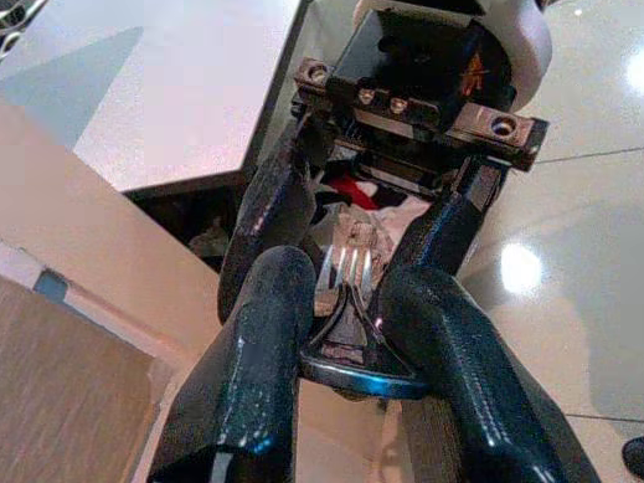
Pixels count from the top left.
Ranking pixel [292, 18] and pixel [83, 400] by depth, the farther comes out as pixel [292, 18].
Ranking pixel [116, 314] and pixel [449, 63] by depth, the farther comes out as pixel [116, 314].
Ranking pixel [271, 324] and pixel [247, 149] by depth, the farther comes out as pixel [247, 149].
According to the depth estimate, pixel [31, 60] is 812 mm from the camera.
